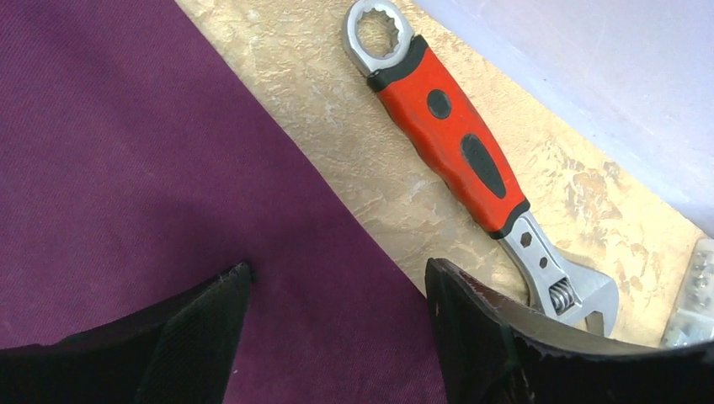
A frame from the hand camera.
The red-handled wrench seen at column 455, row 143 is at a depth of 7in.
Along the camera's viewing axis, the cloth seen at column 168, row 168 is 5in out.
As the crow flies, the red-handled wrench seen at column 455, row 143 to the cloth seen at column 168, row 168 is 5in.
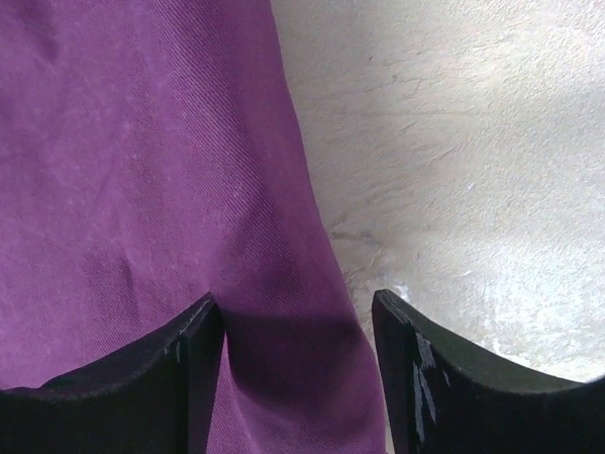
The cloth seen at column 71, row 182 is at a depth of 8in.
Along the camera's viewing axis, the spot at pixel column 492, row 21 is 6in out.
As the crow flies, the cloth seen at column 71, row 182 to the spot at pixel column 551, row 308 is 8in.
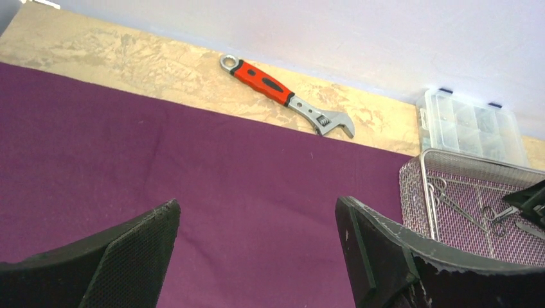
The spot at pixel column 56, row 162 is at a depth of 13in.
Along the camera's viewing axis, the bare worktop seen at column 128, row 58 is 17in out.
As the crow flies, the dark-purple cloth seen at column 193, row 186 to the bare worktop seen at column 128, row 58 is 9in.
